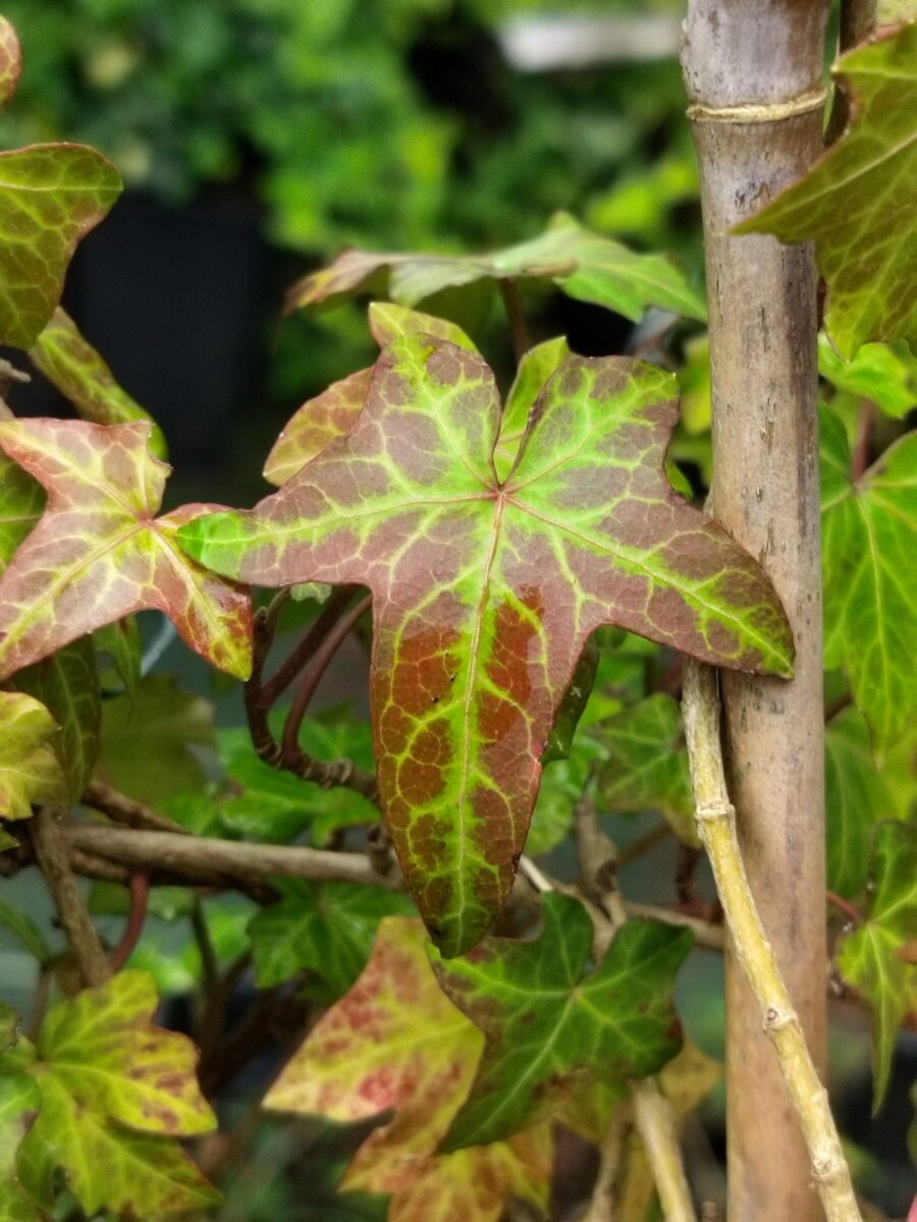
Q1. In this picture, how far from the camera is the red-tinged ivy leaf at (497, 586), in millimetres?
A1. 234mm

Q2. Which object, the thin twig at (224, 856) or the bamboo node at (758, 110), has more distance to the camera?
A2. the thin twig

Q3. What's the camera depth reading for the bamboo stake at (768, 521), in millimetres?
A3. 238mm

Q4. Is the ivy stem at (68, 897) nearer than 220mm to the camera or not? Answer yes or no.
A4. no

Q5. Would the spot at pixel (394, 753) be more than 400mm from the camera in this shot? Answer yes or no.
A5. no

